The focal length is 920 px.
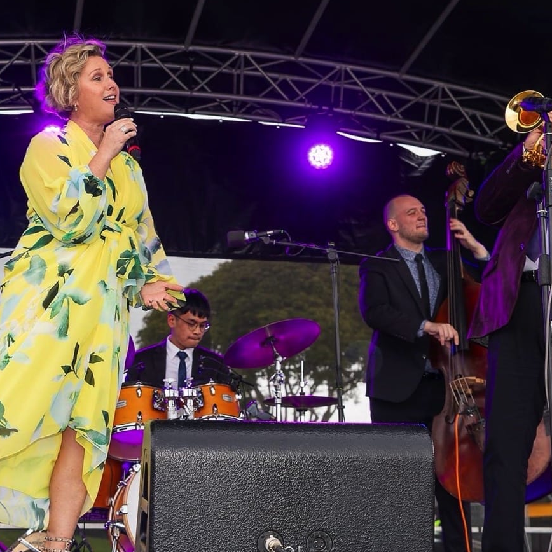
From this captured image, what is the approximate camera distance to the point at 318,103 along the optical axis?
20.8ft

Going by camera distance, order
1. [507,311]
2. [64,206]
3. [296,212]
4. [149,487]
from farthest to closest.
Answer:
[296,212] > [507,311] > [64,206] > [149,487]

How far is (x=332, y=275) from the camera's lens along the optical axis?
5.21 meters

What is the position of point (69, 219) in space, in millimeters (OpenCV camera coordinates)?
(-639, -174, 2830)

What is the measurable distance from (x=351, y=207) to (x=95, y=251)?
410 centimetres

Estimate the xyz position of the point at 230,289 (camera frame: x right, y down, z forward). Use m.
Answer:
(-0.38, 0.11, 7.66)

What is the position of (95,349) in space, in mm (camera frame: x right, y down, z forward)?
(-568, 232, 2889)

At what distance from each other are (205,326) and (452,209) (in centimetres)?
186

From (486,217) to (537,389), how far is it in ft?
2.45

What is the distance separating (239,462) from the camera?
2218 millimetres

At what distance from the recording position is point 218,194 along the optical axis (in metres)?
6.73

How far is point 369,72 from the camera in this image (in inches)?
248

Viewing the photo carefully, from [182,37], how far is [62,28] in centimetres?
76

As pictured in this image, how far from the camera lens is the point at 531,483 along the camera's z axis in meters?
4.53

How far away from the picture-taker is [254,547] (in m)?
2.20

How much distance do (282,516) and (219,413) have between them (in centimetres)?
272

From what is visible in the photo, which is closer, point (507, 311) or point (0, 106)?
point (507, 311)

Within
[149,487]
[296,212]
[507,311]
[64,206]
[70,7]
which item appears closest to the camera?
[149,487]

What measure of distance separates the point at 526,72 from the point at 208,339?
391cm

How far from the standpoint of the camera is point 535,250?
3468 millimetres

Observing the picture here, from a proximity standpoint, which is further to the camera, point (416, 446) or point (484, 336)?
point (484, 336)

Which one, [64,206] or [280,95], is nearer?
[64,206]

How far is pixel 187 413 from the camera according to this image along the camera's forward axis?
15.9 feet
